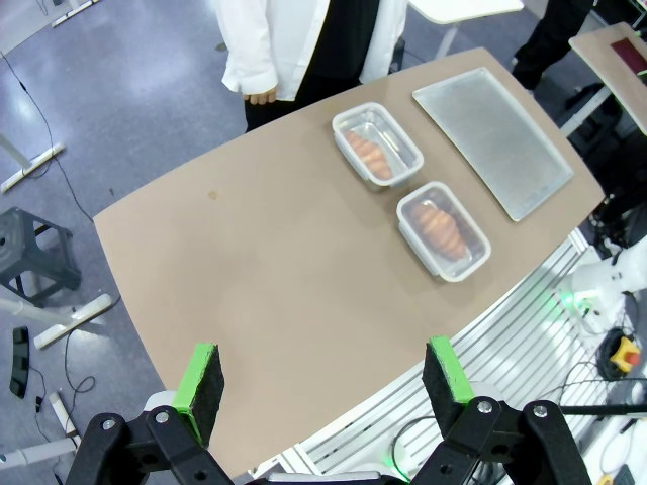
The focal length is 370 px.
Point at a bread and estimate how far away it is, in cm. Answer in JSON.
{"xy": [439, 229], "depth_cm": 69.8}
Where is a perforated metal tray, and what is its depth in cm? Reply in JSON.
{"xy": [501, 141], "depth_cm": 84.3}
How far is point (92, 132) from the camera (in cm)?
170.1
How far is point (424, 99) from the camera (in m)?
0.855
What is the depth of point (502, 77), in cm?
93.1
